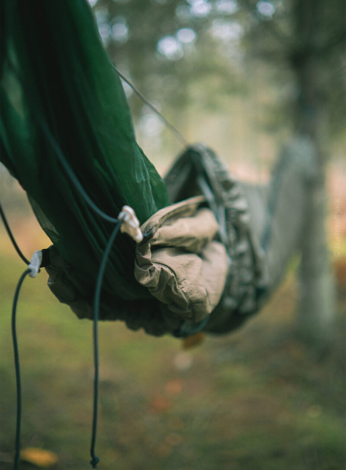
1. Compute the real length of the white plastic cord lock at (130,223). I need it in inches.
1.2
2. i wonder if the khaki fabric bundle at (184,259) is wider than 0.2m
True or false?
False.
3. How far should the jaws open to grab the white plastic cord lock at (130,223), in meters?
0.015
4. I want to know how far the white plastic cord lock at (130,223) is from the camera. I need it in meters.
0.317
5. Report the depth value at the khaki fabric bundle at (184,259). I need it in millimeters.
376
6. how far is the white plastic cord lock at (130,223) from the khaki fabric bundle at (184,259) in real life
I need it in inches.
3.1
